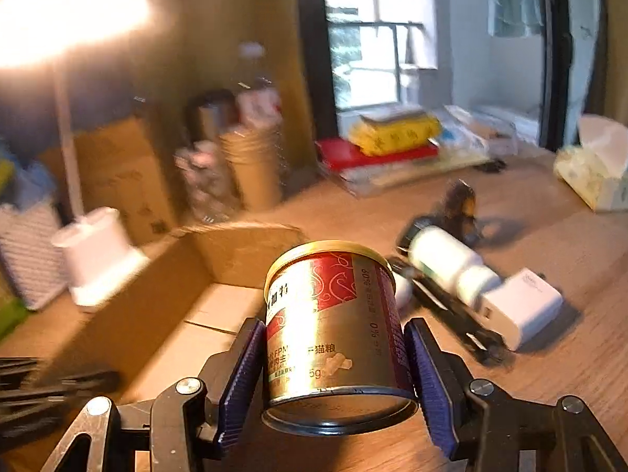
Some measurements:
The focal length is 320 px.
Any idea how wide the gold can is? 0.045 m.
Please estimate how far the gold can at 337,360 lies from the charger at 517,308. 0.174 m.
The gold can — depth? 0.088 m.
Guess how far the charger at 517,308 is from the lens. 0.201 m.
